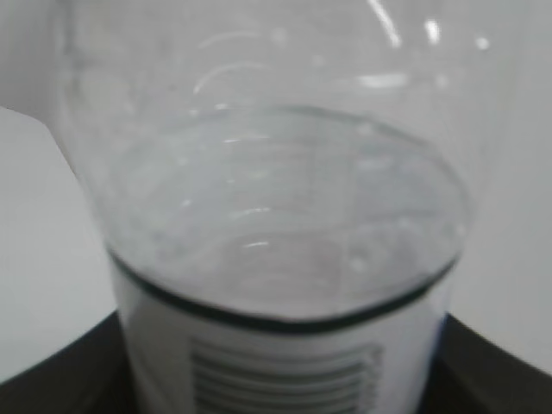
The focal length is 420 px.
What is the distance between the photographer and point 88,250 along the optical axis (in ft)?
1.81

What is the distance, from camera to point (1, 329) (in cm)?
44.0

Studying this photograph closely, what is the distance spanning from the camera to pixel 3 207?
562 millimetres

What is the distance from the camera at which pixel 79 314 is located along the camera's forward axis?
0.52 m

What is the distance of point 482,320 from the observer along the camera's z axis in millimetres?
408

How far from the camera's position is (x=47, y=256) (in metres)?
0.55

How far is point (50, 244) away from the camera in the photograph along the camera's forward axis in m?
0.56

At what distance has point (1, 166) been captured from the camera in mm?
579

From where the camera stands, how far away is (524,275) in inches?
15.50
